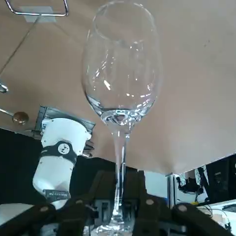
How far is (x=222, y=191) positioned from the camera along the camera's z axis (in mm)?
1716

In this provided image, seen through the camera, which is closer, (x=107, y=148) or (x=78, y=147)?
(x=78, y=147)

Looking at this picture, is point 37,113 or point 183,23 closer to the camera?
point 183,23

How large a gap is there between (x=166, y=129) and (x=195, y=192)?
6.168ft

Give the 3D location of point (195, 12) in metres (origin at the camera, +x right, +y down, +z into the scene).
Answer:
(0.148, -0.203, 0.352)

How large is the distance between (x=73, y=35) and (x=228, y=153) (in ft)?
2.504

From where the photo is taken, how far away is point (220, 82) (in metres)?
0.478

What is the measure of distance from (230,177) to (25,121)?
75.92 inches

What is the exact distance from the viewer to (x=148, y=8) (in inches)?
14.17

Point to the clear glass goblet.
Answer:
(122, 73)

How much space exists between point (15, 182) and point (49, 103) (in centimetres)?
45.9

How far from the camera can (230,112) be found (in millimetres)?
570

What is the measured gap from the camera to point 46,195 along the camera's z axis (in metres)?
0.596

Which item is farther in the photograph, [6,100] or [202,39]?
[6,100]

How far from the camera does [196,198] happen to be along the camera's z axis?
7.088 feet

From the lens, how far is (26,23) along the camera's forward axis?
0.424 meters

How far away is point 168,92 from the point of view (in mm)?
535

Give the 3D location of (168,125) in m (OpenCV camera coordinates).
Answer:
(0.180, 0.025, 0.665)
